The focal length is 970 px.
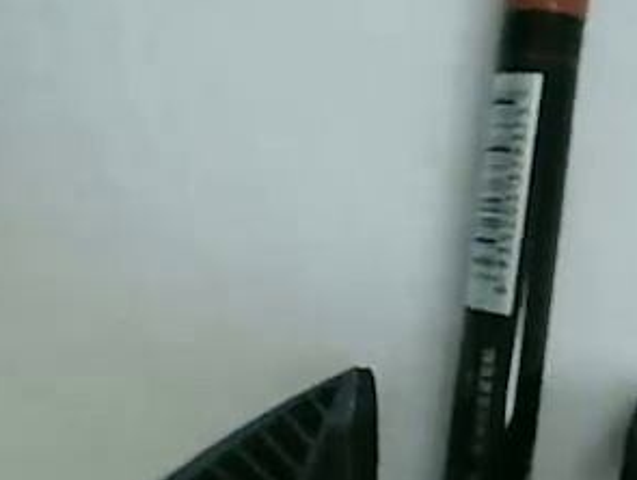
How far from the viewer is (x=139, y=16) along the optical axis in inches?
5.35

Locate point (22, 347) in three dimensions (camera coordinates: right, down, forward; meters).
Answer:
(-0.041, 0.015, 0.141)

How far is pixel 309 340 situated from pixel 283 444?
28 millimetres

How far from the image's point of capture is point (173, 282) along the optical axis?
0.456 ft

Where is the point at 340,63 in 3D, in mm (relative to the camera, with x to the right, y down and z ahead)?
(3, -25, 137)

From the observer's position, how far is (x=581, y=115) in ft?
0.446

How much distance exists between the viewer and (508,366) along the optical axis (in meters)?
0.131

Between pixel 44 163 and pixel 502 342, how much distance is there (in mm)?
67

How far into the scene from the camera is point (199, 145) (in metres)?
0.137

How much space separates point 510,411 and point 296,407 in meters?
0.031

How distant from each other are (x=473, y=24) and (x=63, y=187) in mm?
61

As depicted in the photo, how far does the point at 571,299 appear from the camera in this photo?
13.9 centimetres

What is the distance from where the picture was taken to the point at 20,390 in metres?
0.142

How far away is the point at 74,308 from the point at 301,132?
4.0cm

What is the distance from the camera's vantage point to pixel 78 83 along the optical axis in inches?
5.40

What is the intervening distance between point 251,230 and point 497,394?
0.041 meters

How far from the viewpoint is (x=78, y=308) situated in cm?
14.0

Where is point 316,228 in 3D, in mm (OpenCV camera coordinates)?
(0, -2, 139)
